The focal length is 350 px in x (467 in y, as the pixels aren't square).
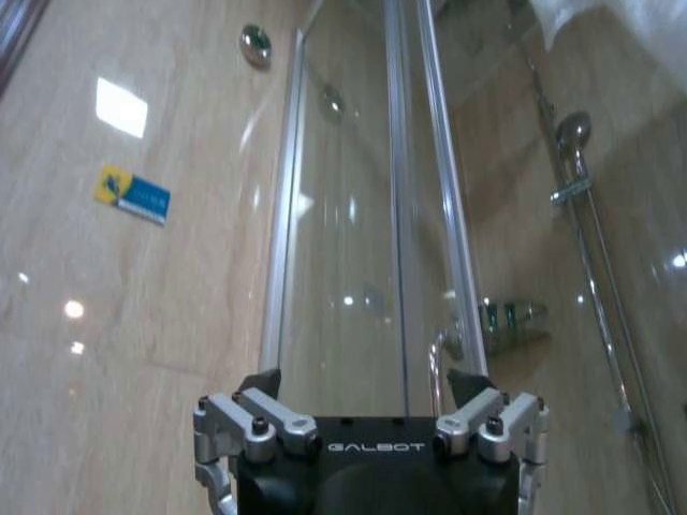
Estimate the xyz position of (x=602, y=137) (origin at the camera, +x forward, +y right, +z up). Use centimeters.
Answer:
(107.4, 78.7, 28.9)

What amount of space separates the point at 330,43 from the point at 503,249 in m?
0.796

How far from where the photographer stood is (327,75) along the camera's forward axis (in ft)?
3.539

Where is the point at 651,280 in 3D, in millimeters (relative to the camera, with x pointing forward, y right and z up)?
(914, 797, -35)

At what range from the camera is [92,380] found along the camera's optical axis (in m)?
0.543

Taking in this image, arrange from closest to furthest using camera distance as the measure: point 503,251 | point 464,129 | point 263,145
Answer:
point 263,145 → point 503,251 → point 464,129

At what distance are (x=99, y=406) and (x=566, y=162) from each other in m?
1.294

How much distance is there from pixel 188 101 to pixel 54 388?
509 millimetres

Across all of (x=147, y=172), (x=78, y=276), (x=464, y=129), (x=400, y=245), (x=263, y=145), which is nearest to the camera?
(x=400, y=245)

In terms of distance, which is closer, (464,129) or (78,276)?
(78,276)

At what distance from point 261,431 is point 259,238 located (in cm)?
70.7

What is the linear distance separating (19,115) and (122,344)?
1.129ft

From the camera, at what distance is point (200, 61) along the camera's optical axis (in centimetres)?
85.1

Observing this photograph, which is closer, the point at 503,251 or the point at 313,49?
the point at 313,49

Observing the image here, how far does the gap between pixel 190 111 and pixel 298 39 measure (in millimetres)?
435

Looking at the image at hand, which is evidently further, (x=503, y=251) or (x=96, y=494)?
(x=503, y=251)

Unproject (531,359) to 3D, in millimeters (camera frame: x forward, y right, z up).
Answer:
(1101, 582, -230)

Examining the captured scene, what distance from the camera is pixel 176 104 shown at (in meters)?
0.777

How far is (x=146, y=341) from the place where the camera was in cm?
60.3

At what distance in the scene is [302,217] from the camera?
82.5 cm

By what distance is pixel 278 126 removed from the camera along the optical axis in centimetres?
94.6

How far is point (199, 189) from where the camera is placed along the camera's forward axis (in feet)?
2.457

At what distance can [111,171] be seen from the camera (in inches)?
25.69
